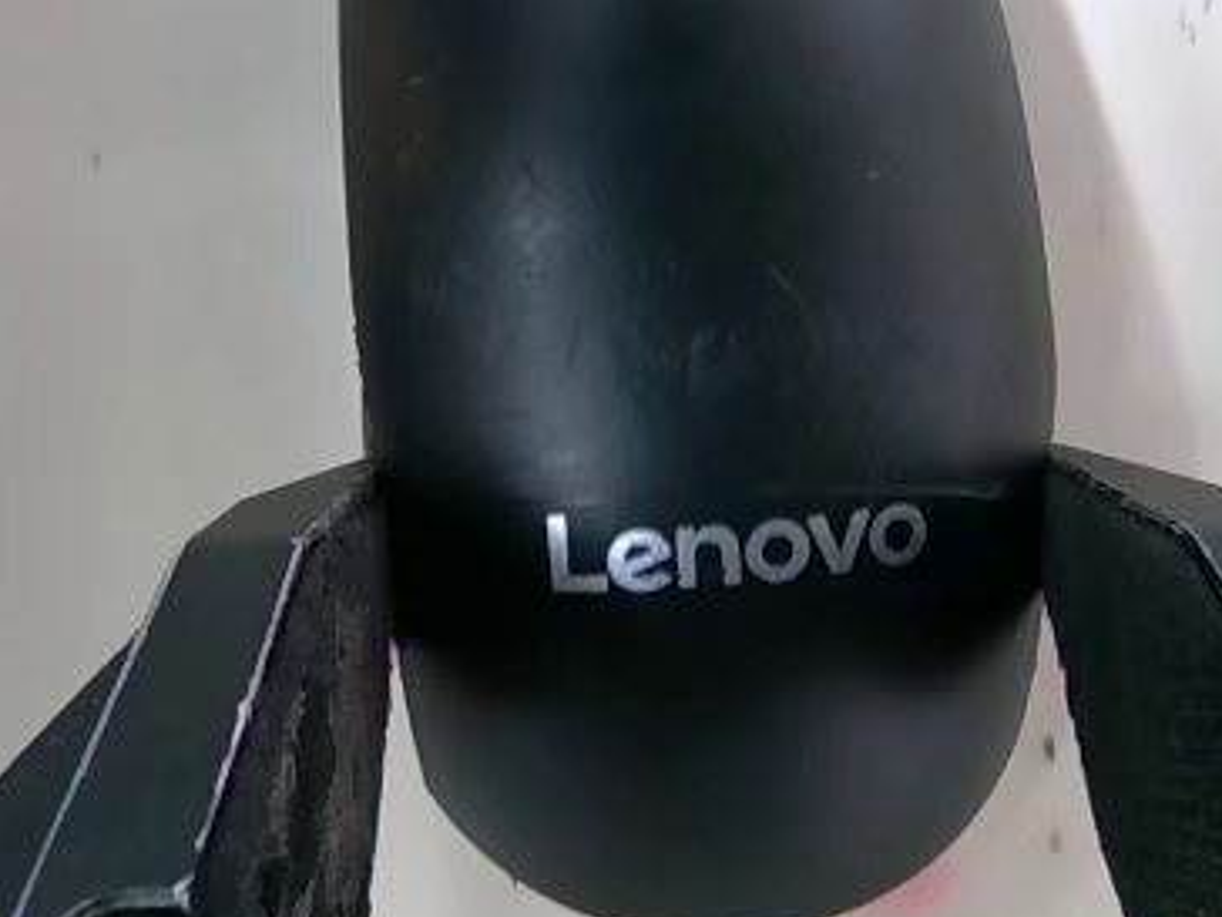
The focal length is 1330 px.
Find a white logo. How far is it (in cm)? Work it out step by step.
Pixel: (780, 549)
Opposite edges: (549, 556), (925, 541)
Span in pixels = √((925 − 549)² + (556 − 541)²) = 376 px
Real span ≈ 2.5 cm
Depth = focal length × real span ÷ span in pixels = 1330 × 2.5 ÷ 376 = 8.8 cm
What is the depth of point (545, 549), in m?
0.088
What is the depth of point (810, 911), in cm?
9.3
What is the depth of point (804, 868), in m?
0.091
